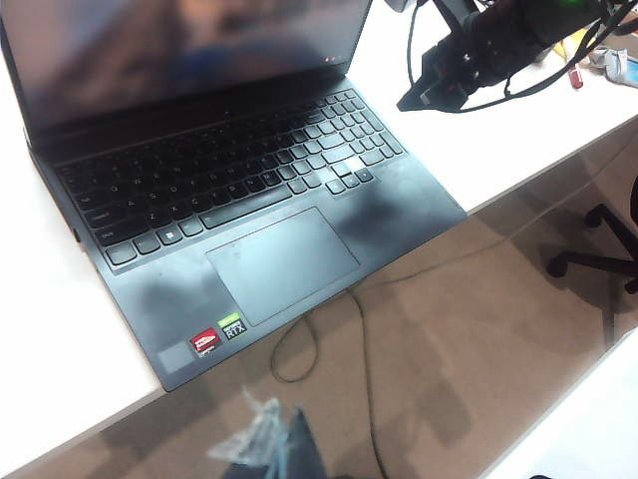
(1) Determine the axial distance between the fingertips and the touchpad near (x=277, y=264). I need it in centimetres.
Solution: 27.0 centimetres.
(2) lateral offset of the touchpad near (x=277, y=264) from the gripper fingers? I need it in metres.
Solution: Left by 0.037 metres.
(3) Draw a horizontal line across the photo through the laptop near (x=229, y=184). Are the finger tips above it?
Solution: No.
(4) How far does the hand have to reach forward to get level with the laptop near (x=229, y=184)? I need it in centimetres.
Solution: 33.2 centimetres.
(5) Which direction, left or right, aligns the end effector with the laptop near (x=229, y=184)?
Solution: Left.
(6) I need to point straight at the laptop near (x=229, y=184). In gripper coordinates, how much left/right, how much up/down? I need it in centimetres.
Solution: Left by 8.6 centimetres / down by 8.0 centimetres.
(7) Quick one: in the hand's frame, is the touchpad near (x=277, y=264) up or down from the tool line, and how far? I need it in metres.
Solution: Down by 0.131 metres.
